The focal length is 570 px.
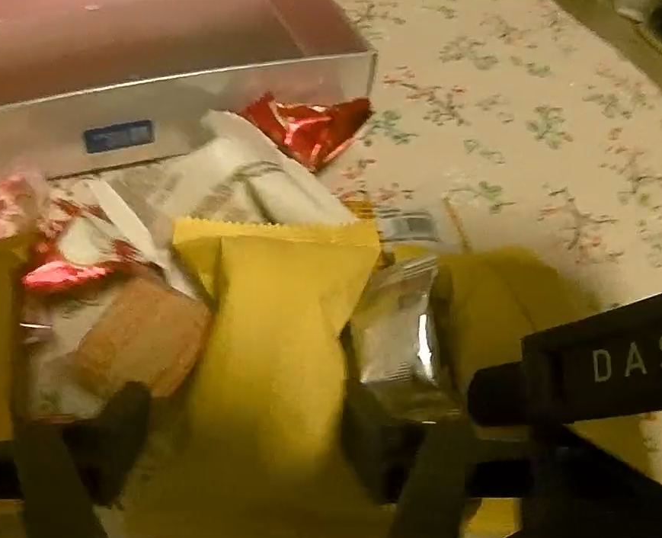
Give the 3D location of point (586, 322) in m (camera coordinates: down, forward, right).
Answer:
(0.010, 0.095, 0.046)

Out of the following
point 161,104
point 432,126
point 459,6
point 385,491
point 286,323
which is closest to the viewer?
point 385,491

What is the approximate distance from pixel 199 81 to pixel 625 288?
0.734ft

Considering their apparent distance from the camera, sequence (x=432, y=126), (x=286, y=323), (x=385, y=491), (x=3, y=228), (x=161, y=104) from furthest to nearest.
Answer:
(x=432, y=126) > (x=161, y=104) > (x=3, y=228) > (x=286, y=323) > (x=385, y=491)

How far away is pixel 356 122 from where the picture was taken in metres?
0.247

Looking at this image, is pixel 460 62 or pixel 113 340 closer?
pixel 113 340

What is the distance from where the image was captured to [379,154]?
28.6 cm

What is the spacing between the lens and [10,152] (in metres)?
0.221

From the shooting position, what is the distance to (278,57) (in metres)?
0.329

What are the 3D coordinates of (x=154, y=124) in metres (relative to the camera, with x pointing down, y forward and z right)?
(-0.066, 0.243, -0.079)

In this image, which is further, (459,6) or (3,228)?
(459,6)

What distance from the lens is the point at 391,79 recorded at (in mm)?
336

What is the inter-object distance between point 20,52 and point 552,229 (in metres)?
0.333

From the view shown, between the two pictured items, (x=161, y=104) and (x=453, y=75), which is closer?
(x=161, y=104)

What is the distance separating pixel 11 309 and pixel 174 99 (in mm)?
123

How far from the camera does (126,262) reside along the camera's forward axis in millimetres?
181

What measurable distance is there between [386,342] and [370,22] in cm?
28.2

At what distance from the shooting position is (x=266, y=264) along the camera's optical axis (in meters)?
0.165

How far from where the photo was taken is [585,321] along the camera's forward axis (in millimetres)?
95

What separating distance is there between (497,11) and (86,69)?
13.36 inches

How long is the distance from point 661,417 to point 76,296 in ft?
0.790

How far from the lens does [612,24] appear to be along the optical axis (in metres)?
1.373

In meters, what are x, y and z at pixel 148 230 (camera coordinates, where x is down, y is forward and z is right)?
(-0.013, 0.188, -0.062)
